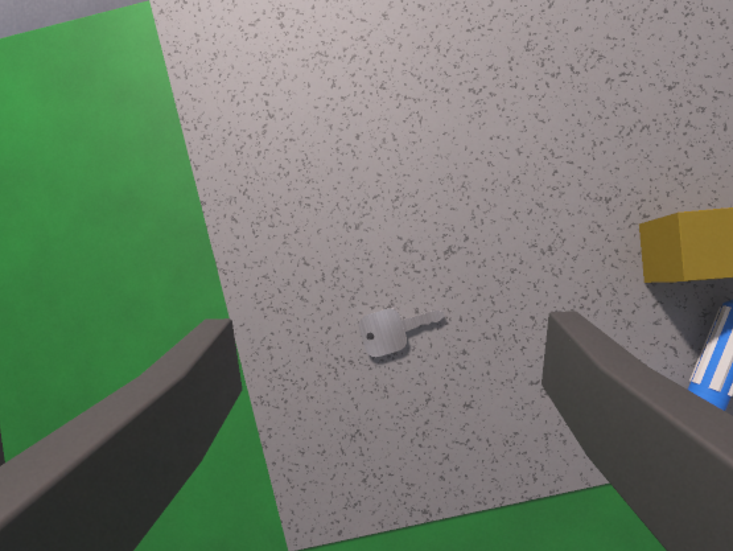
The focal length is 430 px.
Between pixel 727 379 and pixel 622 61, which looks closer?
pixel 727 379

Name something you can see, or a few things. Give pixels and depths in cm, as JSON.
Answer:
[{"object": "key", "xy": [391, 329], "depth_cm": 21.4}, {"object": "screwdriver", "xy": [727, 352], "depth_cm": 18.2}, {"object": "block", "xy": [724, 243], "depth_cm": 16.8}]

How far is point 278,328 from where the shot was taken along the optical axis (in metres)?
0.225

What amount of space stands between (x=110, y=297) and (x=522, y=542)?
250 mm

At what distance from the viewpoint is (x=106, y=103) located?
243 mm

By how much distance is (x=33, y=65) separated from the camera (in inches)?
9.82

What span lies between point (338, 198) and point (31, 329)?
188 millimetres

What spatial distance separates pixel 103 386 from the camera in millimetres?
238

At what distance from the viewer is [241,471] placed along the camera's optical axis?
0.227m

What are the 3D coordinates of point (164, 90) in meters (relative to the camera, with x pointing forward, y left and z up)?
(0.239, 0.110, 0.100)

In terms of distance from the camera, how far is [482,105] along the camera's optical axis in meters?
0.215

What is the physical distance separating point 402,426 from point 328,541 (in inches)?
2.79

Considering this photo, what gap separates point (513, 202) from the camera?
8.32 inches

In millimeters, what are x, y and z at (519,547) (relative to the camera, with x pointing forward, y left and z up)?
(207, -76, -134)

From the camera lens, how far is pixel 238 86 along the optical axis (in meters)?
0.232

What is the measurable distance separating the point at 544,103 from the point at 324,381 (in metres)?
0.178
